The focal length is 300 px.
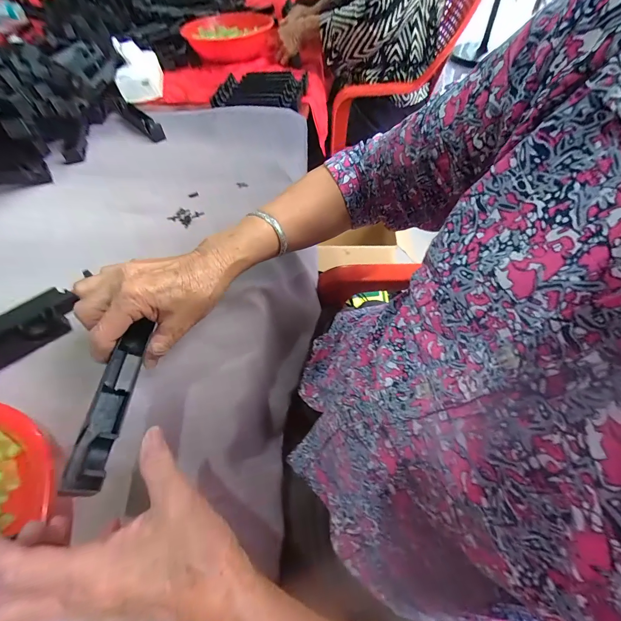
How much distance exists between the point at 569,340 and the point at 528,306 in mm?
27

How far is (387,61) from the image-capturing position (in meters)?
0.852

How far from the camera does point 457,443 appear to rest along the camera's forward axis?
189 millimetres

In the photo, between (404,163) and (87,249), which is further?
(87,249)

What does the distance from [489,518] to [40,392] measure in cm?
45.6

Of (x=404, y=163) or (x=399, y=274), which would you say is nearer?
(x=404, y=163)

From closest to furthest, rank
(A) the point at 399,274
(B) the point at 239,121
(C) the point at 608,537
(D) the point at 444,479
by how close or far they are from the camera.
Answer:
1. (C) the point at 608,537
2. (D) the point at 444,479
3. (A) the point at 399,274
4. (B) the point at 239,121

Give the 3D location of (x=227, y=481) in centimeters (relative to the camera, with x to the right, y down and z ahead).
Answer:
(-7.7, 15.7, 28.0)

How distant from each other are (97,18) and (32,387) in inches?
48.50

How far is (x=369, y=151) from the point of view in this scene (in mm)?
329

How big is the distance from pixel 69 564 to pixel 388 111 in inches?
43.43

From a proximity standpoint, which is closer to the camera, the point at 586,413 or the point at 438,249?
the point at 586,413

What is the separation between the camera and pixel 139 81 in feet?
2.344

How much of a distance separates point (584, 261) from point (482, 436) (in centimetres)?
10.2

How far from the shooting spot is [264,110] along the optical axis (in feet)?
2.178

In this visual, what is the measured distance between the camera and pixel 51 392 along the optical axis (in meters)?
0.363

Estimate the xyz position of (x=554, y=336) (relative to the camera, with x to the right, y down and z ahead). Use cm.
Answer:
(11.5, 1.2, 14.4)

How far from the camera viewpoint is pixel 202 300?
277mm

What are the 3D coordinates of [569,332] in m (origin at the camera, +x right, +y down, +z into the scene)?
(0.117, 0.010, 0.138)

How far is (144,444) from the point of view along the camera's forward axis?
0.217 meters

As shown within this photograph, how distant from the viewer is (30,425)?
29.8 cm

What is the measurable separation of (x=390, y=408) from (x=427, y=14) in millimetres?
1025

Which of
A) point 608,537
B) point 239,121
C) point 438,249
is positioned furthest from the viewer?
point 239,121
